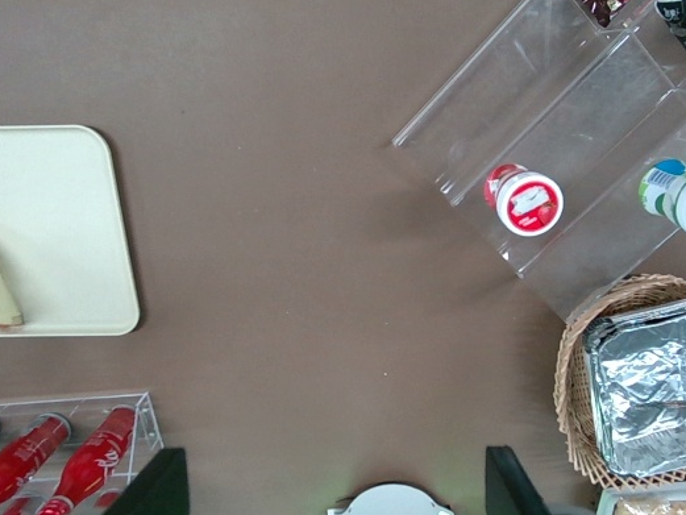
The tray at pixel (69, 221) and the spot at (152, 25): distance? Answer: That's roughly 24.4 cm.
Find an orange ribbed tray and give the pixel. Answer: I don't see the orange ribbed tray anywhere in the frame.
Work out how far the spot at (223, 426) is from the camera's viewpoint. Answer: Roughly 71.7 cm from the viewpoint.
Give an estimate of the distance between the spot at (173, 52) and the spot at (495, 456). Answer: ~56.6 cm
